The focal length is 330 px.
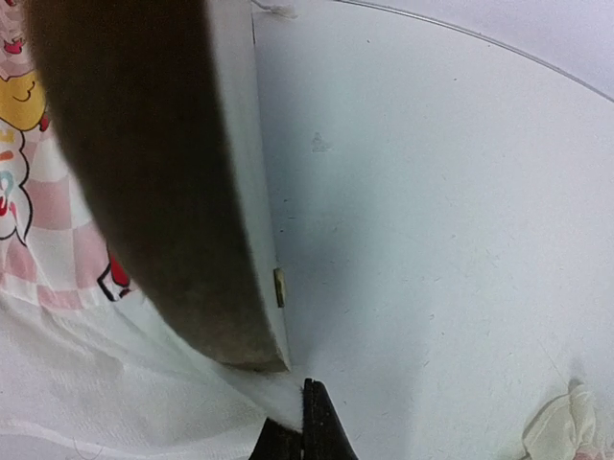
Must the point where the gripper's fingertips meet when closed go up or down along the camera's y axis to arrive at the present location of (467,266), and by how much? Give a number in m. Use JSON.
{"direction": "up", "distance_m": 0.027}

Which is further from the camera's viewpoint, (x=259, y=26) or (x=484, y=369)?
(x=259, y=26)

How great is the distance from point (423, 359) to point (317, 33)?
337mm

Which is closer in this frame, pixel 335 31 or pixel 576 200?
pixel 576 200

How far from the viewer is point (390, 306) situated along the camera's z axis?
0.190 meters

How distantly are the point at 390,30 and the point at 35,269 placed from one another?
43.4cm

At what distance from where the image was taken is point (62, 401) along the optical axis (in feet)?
0.520

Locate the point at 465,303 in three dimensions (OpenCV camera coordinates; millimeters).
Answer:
(106, 46, 189)

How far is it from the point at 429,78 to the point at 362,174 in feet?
0.507

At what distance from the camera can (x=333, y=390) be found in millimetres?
168

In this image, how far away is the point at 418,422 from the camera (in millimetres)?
158

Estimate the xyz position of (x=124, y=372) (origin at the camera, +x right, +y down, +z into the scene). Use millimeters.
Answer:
(-109, 87, 171)

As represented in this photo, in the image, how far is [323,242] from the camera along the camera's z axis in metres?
0.208

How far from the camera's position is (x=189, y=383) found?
0.172 m

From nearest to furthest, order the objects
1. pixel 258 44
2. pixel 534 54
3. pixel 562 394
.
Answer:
pixel 562 394
pixel 258 44
pixel 534 54

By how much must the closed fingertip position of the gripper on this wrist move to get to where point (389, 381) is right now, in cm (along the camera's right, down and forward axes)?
(5.0, 3.4, 7.5)

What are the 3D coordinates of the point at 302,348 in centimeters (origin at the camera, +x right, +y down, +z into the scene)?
(0.1, 6.6, 17.9)

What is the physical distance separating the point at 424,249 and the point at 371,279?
1.69 inches

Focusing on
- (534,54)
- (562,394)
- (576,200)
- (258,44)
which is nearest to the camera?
(562,394)

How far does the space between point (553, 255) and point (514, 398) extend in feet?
0.377

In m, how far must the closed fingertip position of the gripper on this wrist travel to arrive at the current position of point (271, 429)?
0.028

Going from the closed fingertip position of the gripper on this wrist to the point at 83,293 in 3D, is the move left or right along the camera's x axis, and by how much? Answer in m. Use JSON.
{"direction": "left", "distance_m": 0.149}

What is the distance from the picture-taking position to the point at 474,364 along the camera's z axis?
171 millimetres

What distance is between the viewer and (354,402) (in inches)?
6.46

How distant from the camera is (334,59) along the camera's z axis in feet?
0.978

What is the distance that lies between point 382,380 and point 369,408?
0.017 metres

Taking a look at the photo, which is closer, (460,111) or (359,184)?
(359,184)
